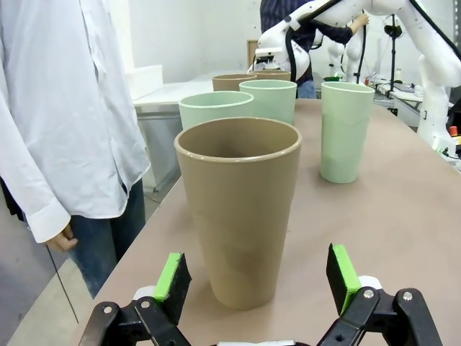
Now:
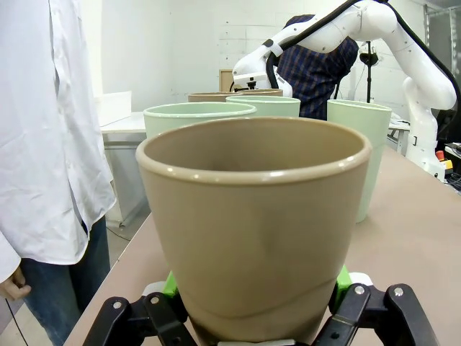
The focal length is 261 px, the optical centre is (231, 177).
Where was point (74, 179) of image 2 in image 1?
[115, 149]
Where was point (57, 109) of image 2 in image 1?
[99, 94]
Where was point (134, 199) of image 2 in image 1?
[167, 165]
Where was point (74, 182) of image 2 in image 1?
[115, 151]
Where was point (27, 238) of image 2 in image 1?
[77, 200]
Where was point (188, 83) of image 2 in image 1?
[217, 52]
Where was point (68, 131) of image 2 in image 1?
[107, 110]
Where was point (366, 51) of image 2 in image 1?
[391, 23]
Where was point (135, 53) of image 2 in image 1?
[164, 27]
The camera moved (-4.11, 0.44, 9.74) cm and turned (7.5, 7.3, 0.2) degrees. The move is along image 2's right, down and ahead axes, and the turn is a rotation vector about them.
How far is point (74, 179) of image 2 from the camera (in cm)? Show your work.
Same point in image 1: (115, 149)
Lens distortion: too large to triangulate
Estimated depth: about 43.4 cm
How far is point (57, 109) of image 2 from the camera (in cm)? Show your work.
Same point in image 1: (99, 94)
Lens distortion: too large to triangulate
Estimated depth: about 38.0 cm
